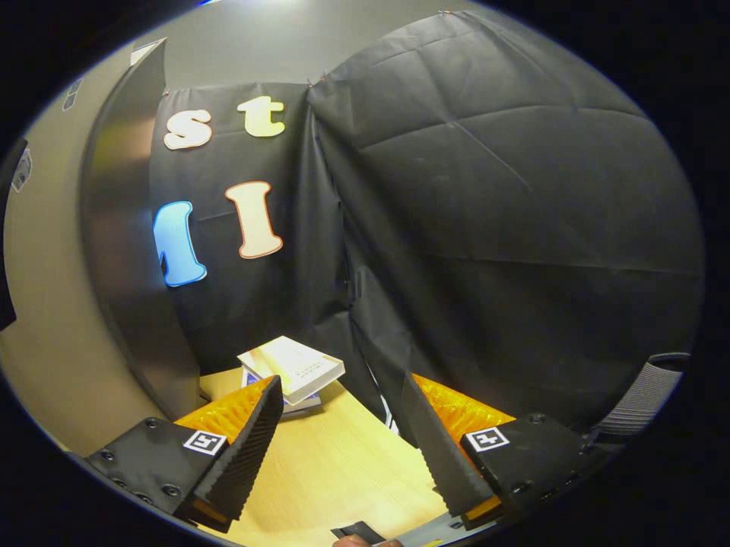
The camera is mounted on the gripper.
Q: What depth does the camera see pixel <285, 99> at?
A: around 81.1 cm
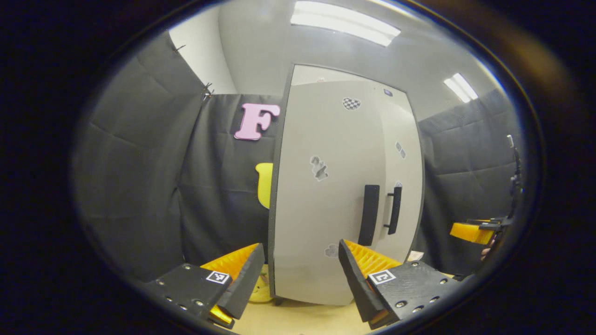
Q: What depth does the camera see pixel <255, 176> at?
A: around 92.0 cm
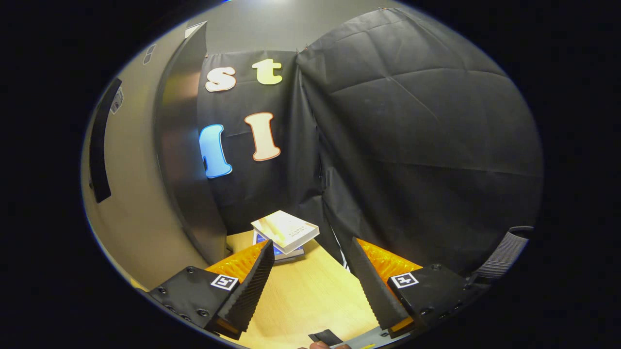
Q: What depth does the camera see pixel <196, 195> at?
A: around 34.4 cm
